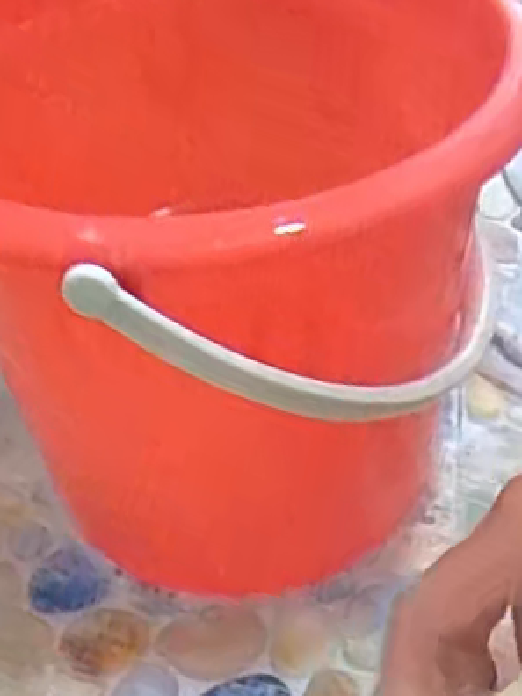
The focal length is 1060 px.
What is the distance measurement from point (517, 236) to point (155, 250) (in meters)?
0.36

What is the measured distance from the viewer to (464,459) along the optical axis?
0.45m

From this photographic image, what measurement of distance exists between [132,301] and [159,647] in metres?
0.18

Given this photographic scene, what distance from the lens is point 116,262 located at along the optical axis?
263 millimetres

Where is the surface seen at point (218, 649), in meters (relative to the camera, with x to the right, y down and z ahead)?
(-0.016, 0.112, 0.392)

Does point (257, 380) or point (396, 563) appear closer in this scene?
point (257, 380)

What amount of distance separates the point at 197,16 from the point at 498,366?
204 mm

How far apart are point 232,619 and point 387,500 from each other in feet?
0.27

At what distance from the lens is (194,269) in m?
0.26

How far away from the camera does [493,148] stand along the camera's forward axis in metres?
0.29

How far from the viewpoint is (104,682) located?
38.7 cm

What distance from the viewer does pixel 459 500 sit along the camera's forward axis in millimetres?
434

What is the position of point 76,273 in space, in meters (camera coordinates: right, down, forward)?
(-0.044, -0.018, 0.255)

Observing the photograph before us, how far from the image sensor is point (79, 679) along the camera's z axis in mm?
389

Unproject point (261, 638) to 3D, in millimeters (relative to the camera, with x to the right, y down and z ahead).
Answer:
(0, 109, 394)

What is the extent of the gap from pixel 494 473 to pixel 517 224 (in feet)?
0.62

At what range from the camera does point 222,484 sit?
1.380ft

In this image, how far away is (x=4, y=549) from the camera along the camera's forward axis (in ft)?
1.43

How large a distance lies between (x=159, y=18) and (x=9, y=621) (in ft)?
0.80

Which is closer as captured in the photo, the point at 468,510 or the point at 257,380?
the point at 257,380
